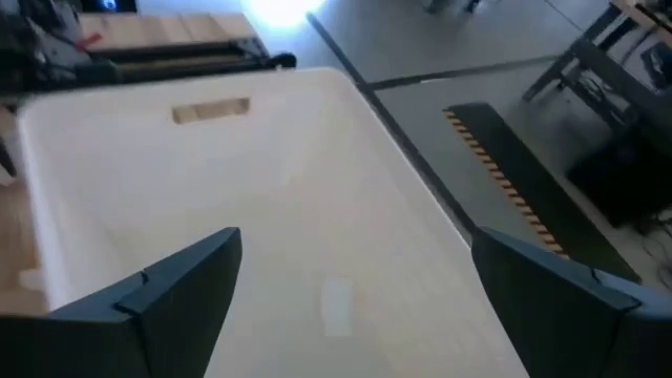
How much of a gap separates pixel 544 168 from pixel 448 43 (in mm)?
1203

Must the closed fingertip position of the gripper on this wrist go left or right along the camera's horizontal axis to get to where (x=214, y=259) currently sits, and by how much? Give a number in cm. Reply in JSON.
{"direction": "left", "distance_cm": 4.0}

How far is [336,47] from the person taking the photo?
218.5cm

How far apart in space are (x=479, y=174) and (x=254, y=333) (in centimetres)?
175.5

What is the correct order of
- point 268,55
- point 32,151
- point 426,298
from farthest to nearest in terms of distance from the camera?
point 268,55, point 426,298, point 32,151

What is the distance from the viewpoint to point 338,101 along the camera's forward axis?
15.74 inches

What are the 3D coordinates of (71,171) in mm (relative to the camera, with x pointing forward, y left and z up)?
(315, 245, 16)

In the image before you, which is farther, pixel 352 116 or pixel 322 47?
pixel 322 47

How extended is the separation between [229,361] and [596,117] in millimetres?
3127

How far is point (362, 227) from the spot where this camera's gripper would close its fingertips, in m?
0.32

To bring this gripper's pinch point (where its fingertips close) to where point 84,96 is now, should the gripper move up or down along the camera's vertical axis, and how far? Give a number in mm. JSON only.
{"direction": "up", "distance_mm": 94}

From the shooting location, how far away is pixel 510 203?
1847mm

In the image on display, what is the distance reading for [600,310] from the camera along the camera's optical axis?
0.207ft

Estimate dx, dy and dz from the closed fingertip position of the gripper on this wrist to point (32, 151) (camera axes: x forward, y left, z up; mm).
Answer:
(128, 223, 45)

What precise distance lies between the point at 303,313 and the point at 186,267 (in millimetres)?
385

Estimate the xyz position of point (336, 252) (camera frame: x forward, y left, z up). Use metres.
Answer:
(0.485, -0.003, -0.090)

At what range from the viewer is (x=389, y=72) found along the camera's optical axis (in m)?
2.18

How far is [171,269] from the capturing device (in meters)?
0.07

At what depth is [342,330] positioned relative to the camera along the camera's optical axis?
1.433 ft

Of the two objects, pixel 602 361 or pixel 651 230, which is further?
pixel 651 230

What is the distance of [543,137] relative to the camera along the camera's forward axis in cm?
227.9

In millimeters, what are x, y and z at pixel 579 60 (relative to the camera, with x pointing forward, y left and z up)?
(2184, -1586, 832)

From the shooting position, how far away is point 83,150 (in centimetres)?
31.0

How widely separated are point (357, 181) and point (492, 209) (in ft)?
5.22

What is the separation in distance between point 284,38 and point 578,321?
2.24m

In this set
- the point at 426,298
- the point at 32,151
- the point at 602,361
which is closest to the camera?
the point at 602,361
